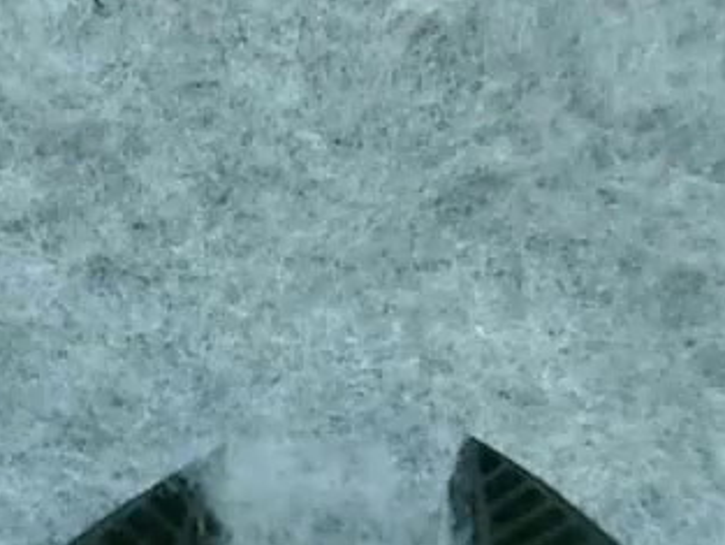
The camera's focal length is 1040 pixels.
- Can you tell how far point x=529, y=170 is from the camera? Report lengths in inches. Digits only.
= 5.3
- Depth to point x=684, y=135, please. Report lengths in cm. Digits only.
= 13.5
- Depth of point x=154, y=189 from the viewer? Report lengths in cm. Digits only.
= 13.3
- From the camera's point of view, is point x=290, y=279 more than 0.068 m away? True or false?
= true
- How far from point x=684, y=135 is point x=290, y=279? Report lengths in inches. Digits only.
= 2.0
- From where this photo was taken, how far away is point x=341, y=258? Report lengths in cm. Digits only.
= 13.3
